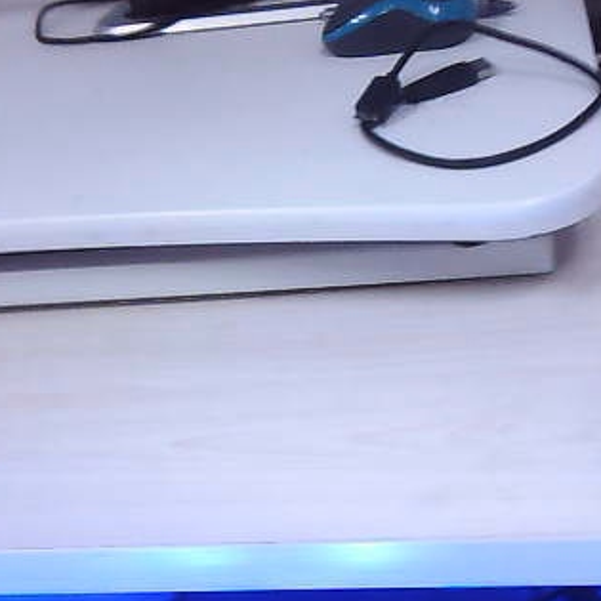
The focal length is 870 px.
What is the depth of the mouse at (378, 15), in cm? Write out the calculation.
Actual size ≈ 9.4 cm
Edges: (326, 22), (476, 4)
Size in the image = √((476 − 326)² + (22 − 4)²) = 151 px
Depth = focal length × actual size / size in the image = 870 × 9.4 / 151 = 54.2 cm
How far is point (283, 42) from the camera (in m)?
0.600
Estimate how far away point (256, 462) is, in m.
0.340
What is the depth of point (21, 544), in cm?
31.8
